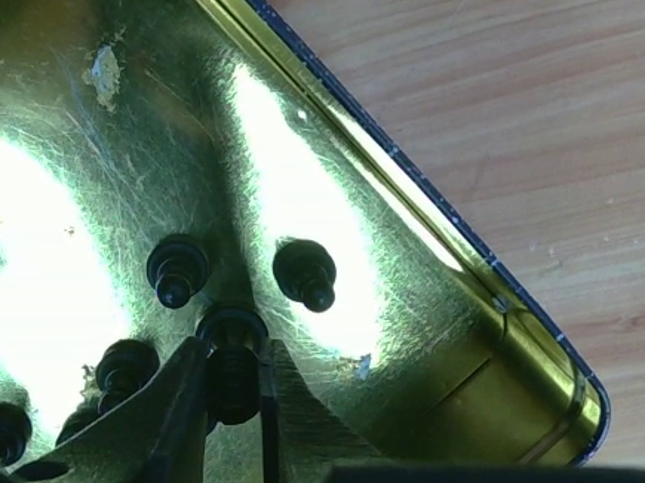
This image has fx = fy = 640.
Please tell me whether point (125, 125) or point (510, 260) is farther from the camera.
=> Point (510, 260)
Along the viewing direction, how far away is point (562, 30), in cm?
=> 17.0 cm
I'd like the distance from the camera to point (518, 208). Report lengths in cm.
=> 18.1 cm
